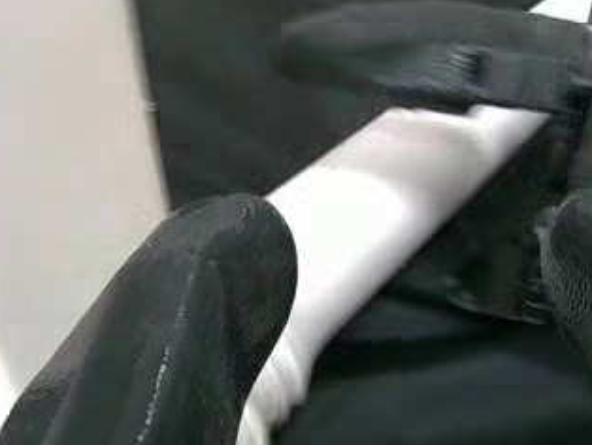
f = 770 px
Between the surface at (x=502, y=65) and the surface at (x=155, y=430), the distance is 11.3 cm.
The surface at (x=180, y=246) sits 7.9 cm from the camera.
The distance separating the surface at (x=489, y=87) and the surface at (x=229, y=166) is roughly 11.5 cm.
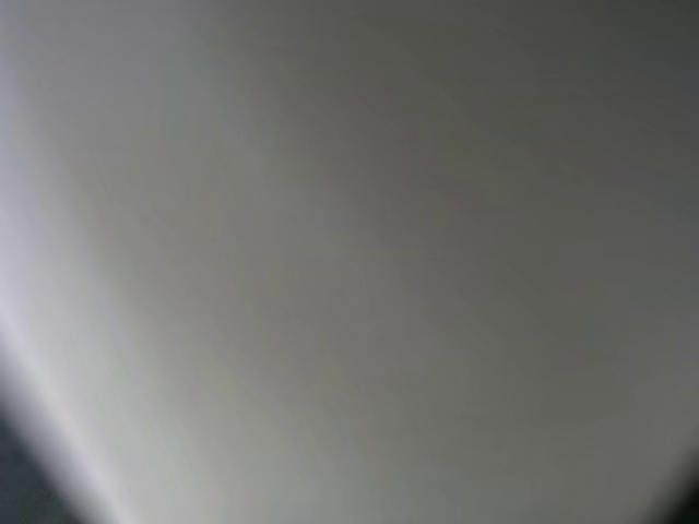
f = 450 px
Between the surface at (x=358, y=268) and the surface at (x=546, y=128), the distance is 2.4 cm.
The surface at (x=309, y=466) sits 6.0 cm from the camera.
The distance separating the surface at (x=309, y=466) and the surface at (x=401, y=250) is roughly 3.3 cm.
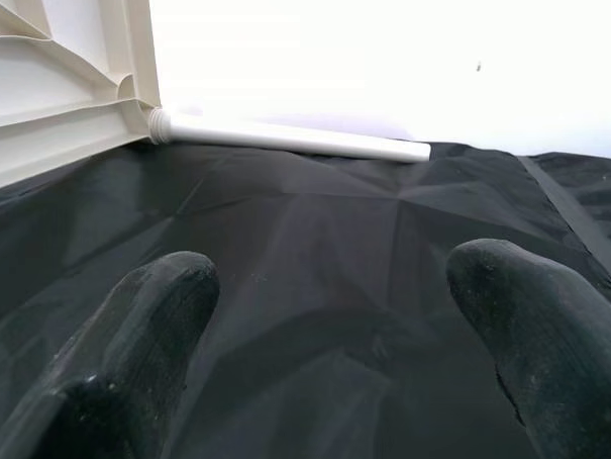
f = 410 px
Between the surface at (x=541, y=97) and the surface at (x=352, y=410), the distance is 50.0 cm.
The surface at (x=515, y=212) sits 36.6 cm from the camera.
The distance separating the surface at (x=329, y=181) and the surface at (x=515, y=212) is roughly 16.9 cm.
